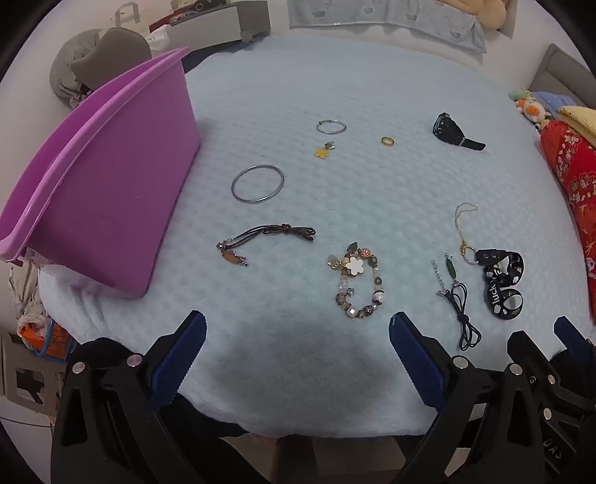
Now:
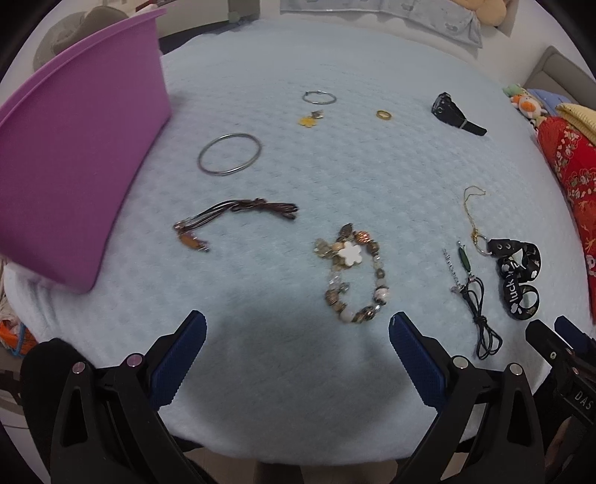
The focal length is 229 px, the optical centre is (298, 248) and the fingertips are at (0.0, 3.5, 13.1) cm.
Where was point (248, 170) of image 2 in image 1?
[275, 199]
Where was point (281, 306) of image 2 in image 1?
[304, 306]
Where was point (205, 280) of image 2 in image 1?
[246, 288]
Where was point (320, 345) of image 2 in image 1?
[332, 335]
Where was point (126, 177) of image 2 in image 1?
[168, 202]
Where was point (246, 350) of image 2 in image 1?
[279, 339]
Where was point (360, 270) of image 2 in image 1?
[362, 278]
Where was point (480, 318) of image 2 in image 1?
[463, 316]
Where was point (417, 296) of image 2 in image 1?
[408, 300]
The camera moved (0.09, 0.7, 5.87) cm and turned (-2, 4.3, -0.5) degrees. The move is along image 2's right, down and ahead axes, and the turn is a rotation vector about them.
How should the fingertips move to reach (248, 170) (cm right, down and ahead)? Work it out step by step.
In image 1: (275, 199)
Lens distortion: too large to triangulate
Depth ~ 21.5 cm
Right of the camera ~ -5.0 cm
Down from the camera ~ -7.8 cm
Offset = (right, down, depth) - fingertips = (-5.0, -7.8, 21.5) - (0.0, 3.5, 13.1) = (-5.0, -11.3, 8.4) cm
If I closed now, would that point be between the fingertips? no
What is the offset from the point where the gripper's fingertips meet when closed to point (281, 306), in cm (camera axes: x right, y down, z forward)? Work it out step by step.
In image 1: (304, 306)
Lens distortion: small
Corrected for the turn = (304, 306) rotated by (2, -4.3, 0.5) degrees = (286, 298)
Parallax in y = 298 - 306 = -8 px, too small to triangulate
Depth ~ 15.9 cm
Right of the camera = (x - centre x) * depth / focal length = (281 - 298) * 15.9 / 229 = -1.2 cm
Down from the camera = (y - centre y) * depth / focal length = (306 - 248) * 15.9 / 229 = 4.0 cm
Offset = (right, down, depth) - fingertips = (-1.2, 4.0, 15.9) - (0.0, 3.5, 13.1) = (-1.2, 0.5, 2.8) cm
If I closed now, would that point be between the fingertips? no
